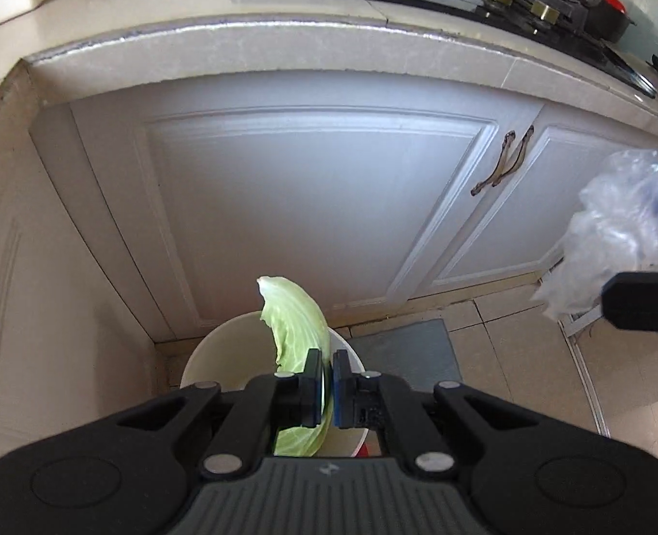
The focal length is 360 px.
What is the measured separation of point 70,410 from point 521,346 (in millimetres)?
1206

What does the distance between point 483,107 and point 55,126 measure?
0.50 meters

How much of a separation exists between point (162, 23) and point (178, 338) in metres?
0.74

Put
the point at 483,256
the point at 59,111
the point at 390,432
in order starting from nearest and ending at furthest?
the point at 390,432 → the point at 59,111 → the point at 483,256

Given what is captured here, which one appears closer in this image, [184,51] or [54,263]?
[184,51]

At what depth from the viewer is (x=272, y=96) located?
0.33 meters

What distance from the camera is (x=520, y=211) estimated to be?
689mm

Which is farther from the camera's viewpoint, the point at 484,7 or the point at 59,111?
the point at 484,7

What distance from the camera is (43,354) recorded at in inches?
10.94

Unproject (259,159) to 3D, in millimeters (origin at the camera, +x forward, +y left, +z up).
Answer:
(404, 82, 127)

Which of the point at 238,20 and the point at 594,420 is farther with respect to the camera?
the point at 594,420

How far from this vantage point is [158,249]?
0.50m

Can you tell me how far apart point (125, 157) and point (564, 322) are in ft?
4.55

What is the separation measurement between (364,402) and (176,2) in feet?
1.04

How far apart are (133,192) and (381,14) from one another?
0.34 metres

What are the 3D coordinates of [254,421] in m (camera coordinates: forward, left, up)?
(0.074, 0.017, -0.034)

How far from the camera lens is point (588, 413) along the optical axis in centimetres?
96.5

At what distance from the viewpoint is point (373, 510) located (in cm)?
4.8

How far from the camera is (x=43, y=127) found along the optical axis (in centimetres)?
26.4

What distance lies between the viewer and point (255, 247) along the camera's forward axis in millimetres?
562

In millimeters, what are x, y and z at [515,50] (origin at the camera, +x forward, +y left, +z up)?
(286, -191, 224)

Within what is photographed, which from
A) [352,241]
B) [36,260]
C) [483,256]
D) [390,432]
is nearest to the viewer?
[390,432]

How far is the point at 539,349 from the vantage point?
1068 millimetres
